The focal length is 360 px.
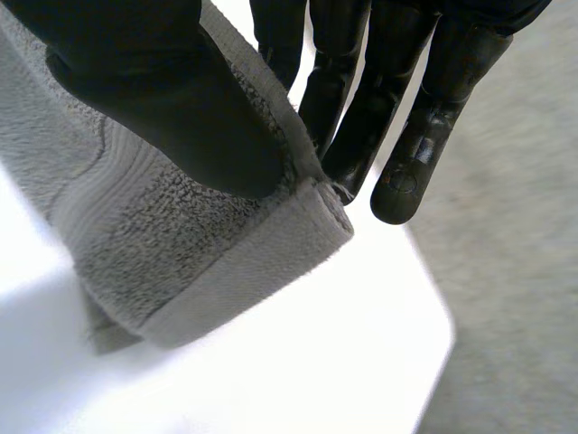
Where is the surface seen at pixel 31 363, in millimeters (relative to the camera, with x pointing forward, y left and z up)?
(235, 170, -100)

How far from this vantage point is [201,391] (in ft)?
1.00

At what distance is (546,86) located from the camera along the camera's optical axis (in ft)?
1.71

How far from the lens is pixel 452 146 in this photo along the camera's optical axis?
2.027ft

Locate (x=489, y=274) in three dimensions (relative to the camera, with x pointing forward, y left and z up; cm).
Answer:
(63.5, -36.5, -10.8)

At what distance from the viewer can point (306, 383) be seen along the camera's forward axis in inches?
15.00

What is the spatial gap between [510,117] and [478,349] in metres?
0.43

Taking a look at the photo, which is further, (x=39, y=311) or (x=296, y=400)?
(x=296, y=400)

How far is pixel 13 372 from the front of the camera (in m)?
0.23

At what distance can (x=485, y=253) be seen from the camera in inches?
24.82

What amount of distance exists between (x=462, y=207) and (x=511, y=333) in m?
0.24

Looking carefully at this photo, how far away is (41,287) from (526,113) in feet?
2.14

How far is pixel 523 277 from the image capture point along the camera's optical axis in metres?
0.60

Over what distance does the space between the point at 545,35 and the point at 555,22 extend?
1.8cm

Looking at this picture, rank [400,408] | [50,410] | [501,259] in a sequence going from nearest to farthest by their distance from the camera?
1. [50,410]
2. [400,408]
3. [501,259]

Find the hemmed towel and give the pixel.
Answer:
(172, 245)

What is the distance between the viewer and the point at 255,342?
1.160 feet

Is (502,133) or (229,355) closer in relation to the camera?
(229,355)
